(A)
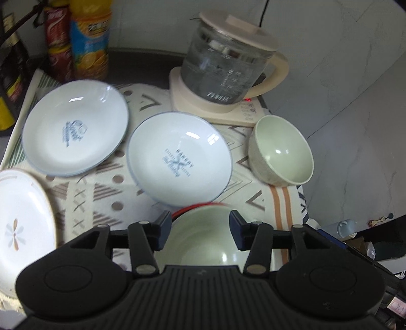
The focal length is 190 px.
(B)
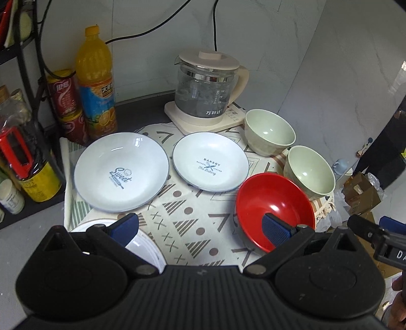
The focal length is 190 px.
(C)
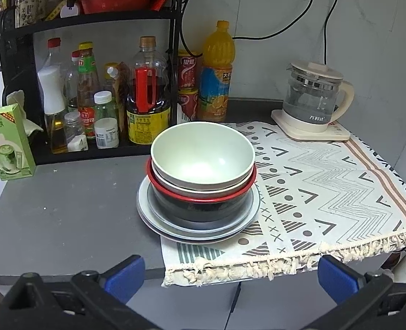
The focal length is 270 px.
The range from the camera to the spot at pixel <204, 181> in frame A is 31.7 centimeters.
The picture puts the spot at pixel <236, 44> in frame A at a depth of 23.1 centimeters.
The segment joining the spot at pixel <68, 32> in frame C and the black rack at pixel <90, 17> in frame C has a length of 19.1 centimeters.
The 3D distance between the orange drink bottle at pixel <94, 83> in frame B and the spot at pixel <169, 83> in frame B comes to 25.9 centimeters.
